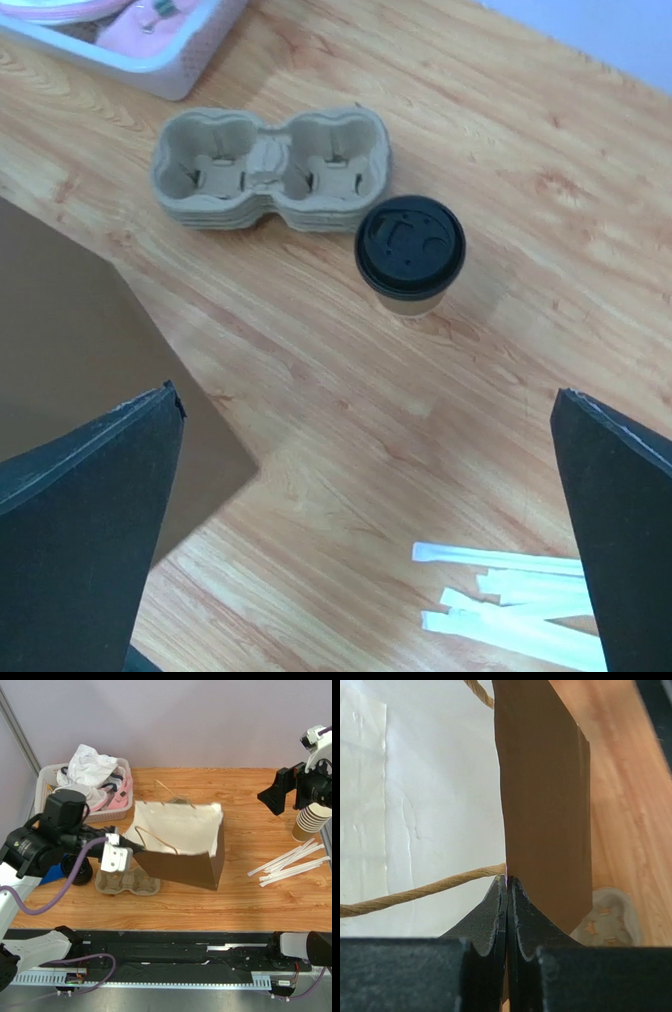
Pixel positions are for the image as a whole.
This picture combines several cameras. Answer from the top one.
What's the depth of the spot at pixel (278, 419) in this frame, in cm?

about 57.6 cm

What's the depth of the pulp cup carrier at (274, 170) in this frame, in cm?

about 56.0 cm

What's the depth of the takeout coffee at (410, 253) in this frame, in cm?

about 49.7 cm

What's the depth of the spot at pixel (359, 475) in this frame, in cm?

about 55.4 cm

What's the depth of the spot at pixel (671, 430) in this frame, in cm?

about 53.4 cm

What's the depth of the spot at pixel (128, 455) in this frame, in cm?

about 12.2 cm

